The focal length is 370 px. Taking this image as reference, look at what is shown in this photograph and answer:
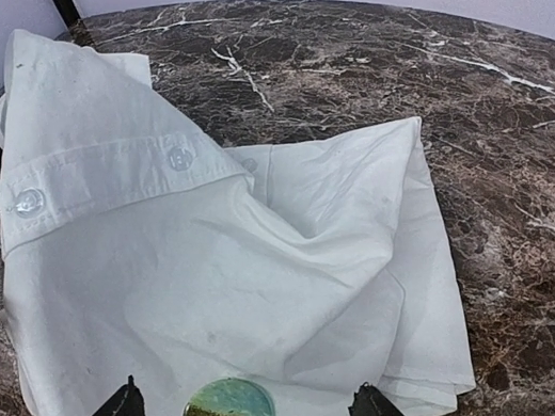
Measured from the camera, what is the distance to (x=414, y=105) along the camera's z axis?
0.32 metres

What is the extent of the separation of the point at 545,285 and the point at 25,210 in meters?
0.31

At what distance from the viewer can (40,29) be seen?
61.0 cm

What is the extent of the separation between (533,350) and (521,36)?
41.4cm

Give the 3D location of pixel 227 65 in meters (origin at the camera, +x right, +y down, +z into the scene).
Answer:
(-0.056, -0.168, 0.407)

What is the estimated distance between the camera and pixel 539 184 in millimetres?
250

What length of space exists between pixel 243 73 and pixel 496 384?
0.37 m

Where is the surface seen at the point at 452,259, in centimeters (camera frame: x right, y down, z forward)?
(11.3, 3.2, 21.6)

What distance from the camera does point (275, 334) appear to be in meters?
0.16

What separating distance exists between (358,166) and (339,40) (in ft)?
0.88

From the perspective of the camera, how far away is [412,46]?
38.4cm

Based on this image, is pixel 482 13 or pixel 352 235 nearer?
pixel 352 235

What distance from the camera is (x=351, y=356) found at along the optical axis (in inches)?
6.83

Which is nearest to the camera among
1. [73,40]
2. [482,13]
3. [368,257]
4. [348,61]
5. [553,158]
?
[368,257]

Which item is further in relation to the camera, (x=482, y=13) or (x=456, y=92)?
(x=482, y=13)

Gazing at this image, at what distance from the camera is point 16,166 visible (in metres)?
0.14

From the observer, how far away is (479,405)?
0.552 ft
